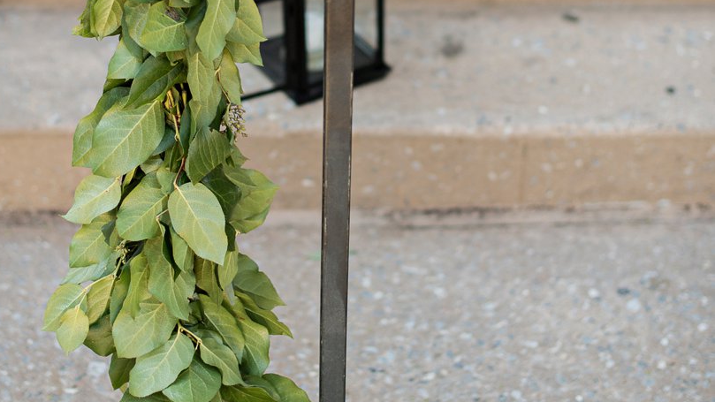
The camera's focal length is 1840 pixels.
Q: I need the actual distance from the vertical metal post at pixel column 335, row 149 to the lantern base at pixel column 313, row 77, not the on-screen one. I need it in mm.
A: ~847 millimetres
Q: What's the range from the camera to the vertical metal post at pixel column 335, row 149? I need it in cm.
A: ~207.3 centimetres
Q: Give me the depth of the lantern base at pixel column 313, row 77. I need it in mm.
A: ~2917 millimetres
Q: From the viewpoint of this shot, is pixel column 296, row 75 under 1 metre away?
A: nope
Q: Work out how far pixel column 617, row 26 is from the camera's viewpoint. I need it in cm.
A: ~313.7 centimetres
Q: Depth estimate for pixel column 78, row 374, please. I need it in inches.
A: ~104.6 inches
